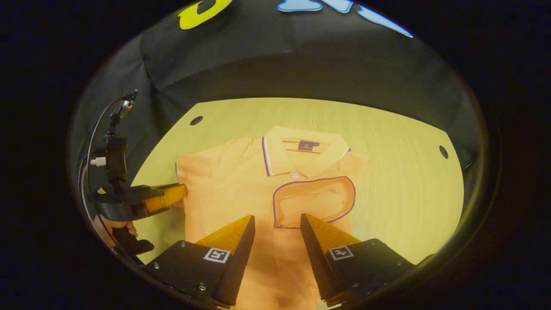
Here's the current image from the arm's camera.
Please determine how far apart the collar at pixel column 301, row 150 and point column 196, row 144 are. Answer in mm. 294 mm
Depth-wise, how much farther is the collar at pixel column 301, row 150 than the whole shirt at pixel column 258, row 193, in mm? 52 mm
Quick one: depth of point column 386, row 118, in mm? 320 mm
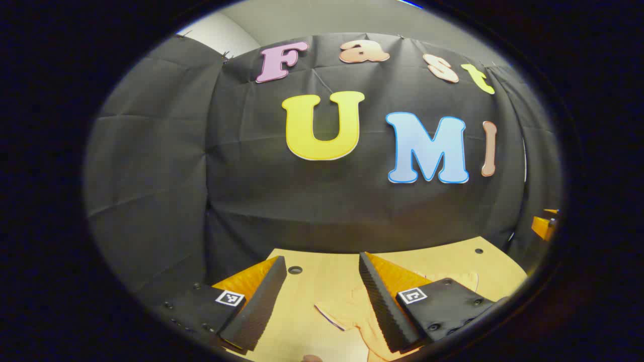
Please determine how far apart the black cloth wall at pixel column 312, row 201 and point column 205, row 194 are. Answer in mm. 636 mm
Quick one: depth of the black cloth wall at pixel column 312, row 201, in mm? 706 mm
